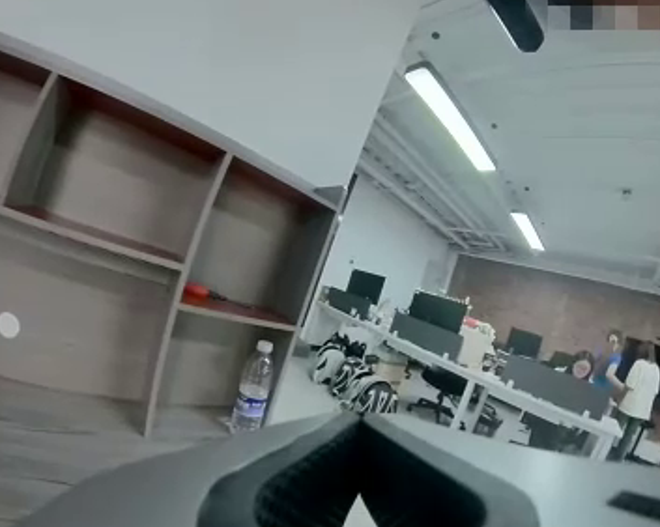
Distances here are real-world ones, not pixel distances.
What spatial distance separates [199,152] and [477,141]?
220.0 cm

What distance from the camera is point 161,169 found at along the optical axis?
0.498 meters

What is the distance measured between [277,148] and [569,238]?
4.914 m

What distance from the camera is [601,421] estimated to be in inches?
48.57

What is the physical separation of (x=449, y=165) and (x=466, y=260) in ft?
8.179

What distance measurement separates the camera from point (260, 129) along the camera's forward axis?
617 mm

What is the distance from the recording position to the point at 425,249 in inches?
197.47

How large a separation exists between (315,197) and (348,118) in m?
0.325

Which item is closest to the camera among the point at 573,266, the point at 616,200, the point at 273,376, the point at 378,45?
the point at 273,376

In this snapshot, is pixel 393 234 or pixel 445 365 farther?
pixel 393 234

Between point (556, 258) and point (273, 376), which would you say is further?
point (556, 258)

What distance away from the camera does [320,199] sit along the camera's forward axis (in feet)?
1.935

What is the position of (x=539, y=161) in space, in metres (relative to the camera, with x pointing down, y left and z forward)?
(-1.122, -2.169, 2.456)

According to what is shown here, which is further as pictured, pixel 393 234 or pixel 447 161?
pixel 393 234

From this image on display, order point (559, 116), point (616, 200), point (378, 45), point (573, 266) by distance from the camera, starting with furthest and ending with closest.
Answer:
point (573, 266) → point (616, 200) → point (559, 116) → point (378, 45)

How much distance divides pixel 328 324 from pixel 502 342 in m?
3.103

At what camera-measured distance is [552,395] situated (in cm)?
153.7

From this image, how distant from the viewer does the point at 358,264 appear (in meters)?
4.328

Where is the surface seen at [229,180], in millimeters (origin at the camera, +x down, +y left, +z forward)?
(-173, 210, 573)

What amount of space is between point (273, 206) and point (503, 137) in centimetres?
278.7

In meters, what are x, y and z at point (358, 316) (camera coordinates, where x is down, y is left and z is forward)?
(0.642, -0.333, 3.353)

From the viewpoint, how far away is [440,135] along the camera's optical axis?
277.8cm

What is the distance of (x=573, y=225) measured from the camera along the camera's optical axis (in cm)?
326.2
